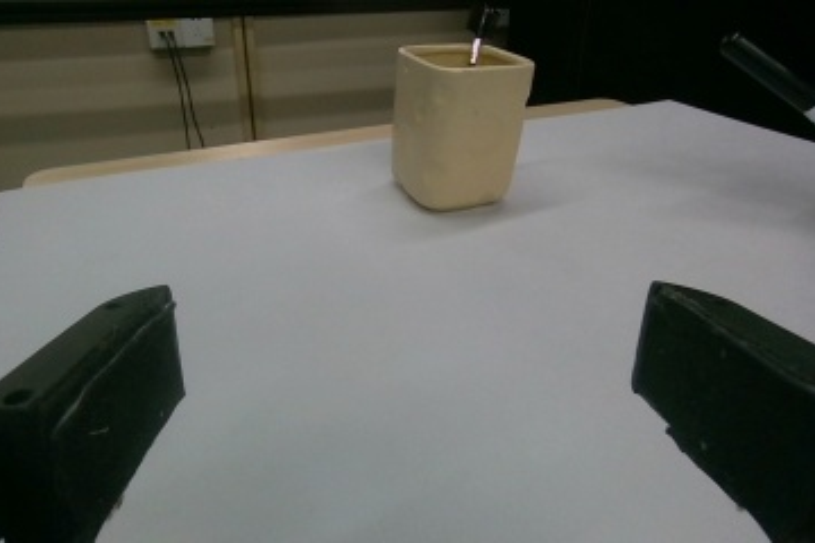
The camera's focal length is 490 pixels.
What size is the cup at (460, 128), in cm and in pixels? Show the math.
Real size ≈ 13.4 cm
Opposite edges: (455, 208), (466, 46)
Size in pixels = √((466 - 455)² + (208 - 46)²) = 162 px
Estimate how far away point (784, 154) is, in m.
0.509
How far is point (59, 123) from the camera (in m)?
1.314
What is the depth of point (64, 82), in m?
1.274
